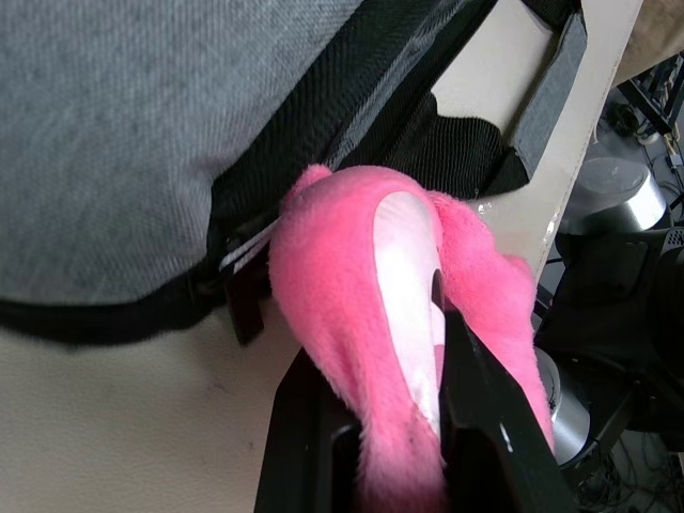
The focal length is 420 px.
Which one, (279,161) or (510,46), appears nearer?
(279,161)

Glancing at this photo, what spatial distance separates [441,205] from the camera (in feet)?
0.325

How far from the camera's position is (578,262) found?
1.272ft

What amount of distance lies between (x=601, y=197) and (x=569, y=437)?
0.748ft

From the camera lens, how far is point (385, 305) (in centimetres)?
5.8

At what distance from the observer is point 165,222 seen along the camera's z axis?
0.215 feet

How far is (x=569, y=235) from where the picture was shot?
426mm

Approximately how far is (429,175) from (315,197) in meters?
0.084

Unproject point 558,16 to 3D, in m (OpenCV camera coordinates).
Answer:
(0.101, -0.112, 0.195)

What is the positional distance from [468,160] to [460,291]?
68 millimetres

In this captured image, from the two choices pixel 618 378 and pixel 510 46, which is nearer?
pixel 510 46

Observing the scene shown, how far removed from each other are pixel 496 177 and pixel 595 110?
0.073 meters

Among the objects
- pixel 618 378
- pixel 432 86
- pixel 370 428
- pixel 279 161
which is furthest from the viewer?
pixel 618 378

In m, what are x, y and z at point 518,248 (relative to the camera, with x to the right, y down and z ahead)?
(0.062, -0.003, 0.150)

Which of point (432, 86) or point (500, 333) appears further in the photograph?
point (432, 86)

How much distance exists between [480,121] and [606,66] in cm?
9.3

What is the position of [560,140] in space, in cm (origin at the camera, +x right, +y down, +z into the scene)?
(8.9, -4.7, 17.2)

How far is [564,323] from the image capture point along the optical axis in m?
0.355

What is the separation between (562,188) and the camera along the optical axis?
16.5 centimetres

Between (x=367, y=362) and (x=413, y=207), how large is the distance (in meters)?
0.026

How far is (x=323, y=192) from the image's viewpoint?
2.50 inches

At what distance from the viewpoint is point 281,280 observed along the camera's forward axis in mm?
62

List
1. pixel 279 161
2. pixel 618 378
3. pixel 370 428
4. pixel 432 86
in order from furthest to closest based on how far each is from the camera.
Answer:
pixel 618 378 → pixel 432 86 → pixel 279 161 → pixel 370 428
